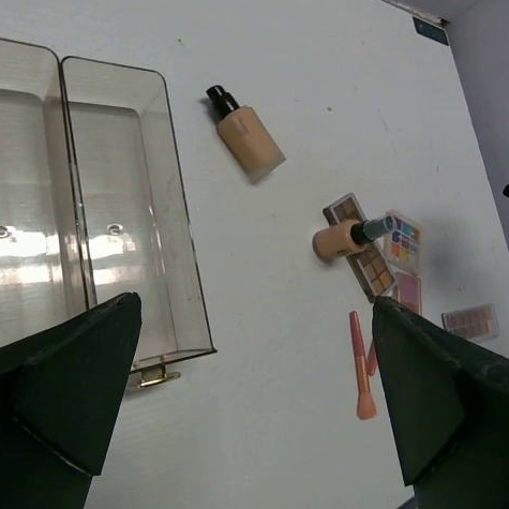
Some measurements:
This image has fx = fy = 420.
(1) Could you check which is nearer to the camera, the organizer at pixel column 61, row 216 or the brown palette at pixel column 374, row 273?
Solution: the organizer
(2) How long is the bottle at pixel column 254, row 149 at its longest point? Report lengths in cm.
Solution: I make the bottle at pixel column 254, row 149 about 9.9 cm.
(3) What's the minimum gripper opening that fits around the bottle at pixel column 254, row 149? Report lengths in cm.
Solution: I'd put it at 4.0 cm.
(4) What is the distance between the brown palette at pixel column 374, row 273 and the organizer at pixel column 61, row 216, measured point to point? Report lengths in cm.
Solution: 35.0 cm or so.
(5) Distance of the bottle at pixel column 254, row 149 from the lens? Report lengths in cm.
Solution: That's 41.6 cm.
